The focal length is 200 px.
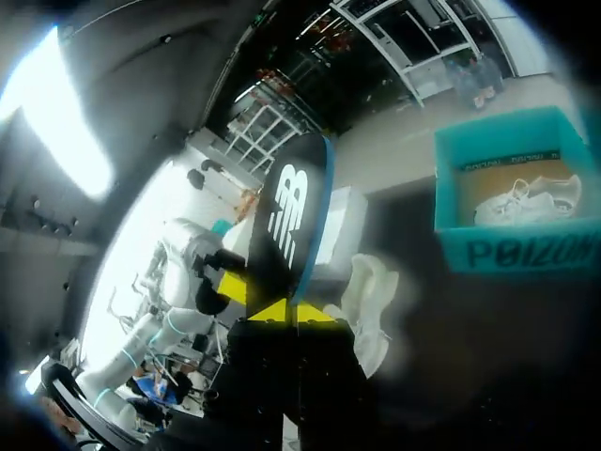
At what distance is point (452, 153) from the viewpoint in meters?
0.359

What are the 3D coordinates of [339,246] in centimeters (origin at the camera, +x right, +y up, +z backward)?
(12.1, -5.4, -52.2)

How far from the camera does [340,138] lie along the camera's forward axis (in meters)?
3.268

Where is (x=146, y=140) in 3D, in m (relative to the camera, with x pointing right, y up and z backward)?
(-3.323, 1.934, -3.242)

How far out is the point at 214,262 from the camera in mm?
266

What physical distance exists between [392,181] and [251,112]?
3444 mm

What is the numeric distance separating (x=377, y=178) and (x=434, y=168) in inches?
25.24

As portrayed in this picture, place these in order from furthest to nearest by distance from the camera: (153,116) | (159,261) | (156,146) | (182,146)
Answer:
(182,146) → (156,146) → (153,116) → (159,261)

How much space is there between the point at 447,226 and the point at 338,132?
3.634 metres

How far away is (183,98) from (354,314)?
4.712m

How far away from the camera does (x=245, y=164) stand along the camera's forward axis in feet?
16.274

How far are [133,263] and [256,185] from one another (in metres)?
3.609

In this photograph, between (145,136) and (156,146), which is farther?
(156,146)

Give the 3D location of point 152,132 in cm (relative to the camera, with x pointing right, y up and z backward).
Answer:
(-317.0, 210.7, -322.1)

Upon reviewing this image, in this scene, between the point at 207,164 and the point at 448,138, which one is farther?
the point at 207,164

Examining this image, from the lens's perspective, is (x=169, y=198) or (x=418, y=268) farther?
(x=169, y=198)

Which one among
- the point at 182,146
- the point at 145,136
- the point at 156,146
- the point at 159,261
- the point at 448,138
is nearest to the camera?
the point at 448,138

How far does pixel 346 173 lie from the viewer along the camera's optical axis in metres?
2.424

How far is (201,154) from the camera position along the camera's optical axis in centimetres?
439.1

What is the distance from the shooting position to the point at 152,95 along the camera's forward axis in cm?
220.4

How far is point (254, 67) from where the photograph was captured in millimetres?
3034

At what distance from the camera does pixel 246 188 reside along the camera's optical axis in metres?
4.905

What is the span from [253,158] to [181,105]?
2305 millimetres
